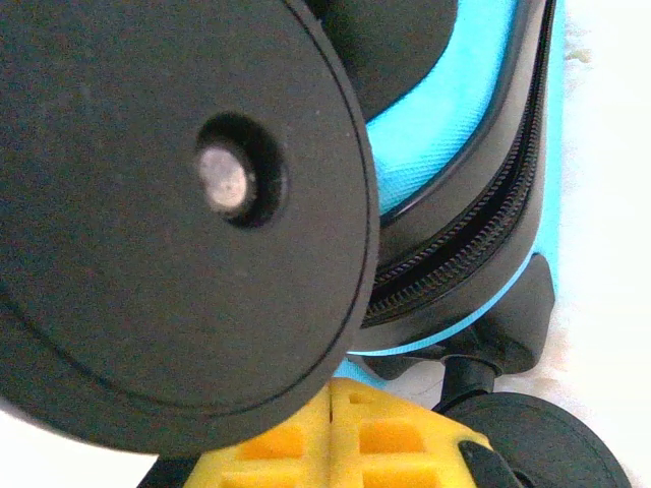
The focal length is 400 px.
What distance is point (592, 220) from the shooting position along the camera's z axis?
195 mm

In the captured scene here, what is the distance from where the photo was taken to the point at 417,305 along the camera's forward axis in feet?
0.351

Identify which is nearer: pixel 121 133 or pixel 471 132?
pixel 121 133

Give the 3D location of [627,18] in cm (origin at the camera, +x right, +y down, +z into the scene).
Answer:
(20.4, -15.6, 26.9)

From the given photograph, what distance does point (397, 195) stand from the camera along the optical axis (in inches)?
3.67

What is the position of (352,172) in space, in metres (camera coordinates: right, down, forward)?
(0.005, -0.013, 0.068)

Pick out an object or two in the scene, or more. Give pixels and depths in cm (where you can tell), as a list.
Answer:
- large black wheel (173,214): 4.7 cm
- black zipper band (468,244)

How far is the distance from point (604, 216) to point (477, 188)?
0.425 feet

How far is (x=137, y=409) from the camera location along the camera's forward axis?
0.041 metres

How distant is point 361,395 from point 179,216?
0.175 feet

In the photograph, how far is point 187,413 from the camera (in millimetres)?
45

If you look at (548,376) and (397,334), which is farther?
(548,376)

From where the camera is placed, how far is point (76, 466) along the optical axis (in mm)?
325

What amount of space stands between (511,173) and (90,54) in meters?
0.107

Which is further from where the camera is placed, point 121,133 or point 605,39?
point 605,39

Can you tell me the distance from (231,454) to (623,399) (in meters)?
0.151

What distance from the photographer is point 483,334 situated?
6.01 inches

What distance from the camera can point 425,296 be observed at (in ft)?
0.350
